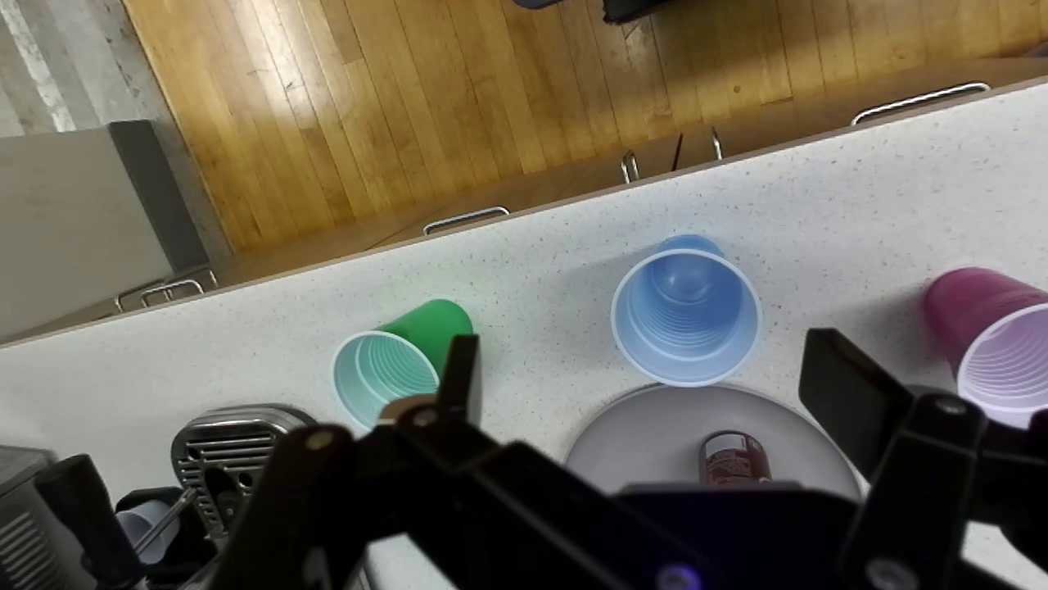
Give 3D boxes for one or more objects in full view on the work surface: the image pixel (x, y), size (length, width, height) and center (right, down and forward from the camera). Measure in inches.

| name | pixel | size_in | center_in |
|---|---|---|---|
| blue plastic cup | [684, 315] | [3.7, 3.5, 4.7] | [4.6, 0.0, 16.8] |

